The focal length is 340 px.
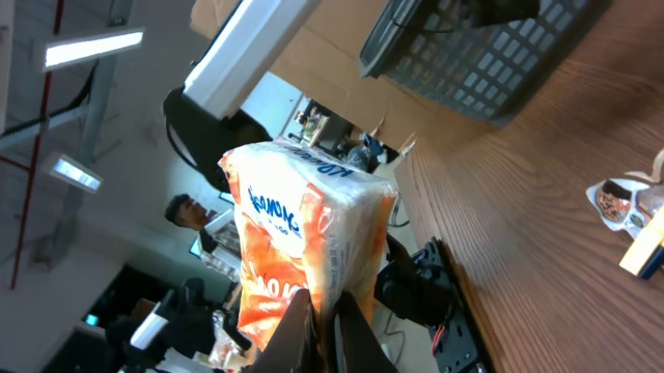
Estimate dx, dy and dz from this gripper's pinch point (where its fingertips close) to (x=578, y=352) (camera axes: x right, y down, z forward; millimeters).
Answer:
(253, 135, 242)

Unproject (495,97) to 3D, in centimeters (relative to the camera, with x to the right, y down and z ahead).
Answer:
(29.2, -15.3, 58.7)

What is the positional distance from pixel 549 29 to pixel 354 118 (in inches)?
20.09

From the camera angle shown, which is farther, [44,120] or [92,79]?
[92,79]

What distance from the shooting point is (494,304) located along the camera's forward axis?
45.6cm

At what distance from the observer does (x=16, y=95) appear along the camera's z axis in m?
2.295

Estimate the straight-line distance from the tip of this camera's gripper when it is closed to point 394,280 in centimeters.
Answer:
37.8

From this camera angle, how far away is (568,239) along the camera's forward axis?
15.99 inches

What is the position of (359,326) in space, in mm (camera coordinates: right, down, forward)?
(6, 30, 71)

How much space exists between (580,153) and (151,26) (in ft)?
11.121

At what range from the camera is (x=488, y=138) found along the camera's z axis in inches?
26.05

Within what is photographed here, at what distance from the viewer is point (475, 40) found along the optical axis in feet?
1.751

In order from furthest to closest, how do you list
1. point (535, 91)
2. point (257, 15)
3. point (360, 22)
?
point (360, 22) > point (535, 91) > point (257, 15)

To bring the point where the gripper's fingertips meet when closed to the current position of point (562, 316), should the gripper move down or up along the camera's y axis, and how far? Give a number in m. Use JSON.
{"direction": "down", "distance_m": 0.110}

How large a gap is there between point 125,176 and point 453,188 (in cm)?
352.1

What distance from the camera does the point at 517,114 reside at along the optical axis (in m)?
0.608

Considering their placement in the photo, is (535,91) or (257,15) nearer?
(257,15)

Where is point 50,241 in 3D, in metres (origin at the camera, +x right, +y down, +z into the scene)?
(-2.664, 0.544, 3.183)

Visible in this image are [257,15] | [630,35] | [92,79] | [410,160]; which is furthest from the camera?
[92,79]

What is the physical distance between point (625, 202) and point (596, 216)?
59 millimetres

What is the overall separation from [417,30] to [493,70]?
151 mm

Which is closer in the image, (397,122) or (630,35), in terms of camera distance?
(630,35)

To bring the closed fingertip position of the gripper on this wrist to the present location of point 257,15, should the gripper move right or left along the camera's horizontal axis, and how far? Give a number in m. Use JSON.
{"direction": "left", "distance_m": 0.065}

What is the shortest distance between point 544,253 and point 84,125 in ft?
11.475

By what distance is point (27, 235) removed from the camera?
9.577ft

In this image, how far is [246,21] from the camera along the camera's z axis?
307 mm

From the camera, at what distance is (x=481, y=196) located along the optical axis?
1.940 feet
